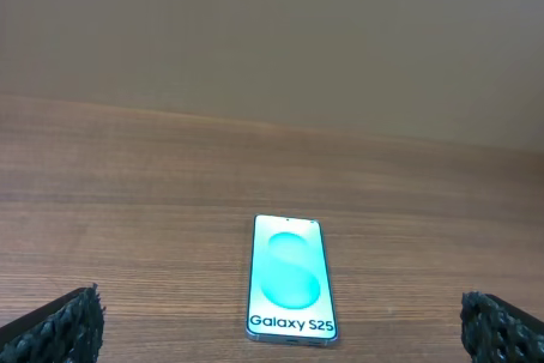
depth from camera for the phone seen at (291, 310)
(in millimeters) That's 307 mm.
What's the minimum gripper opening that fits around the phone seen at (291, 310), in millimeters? Around 69 mm across.
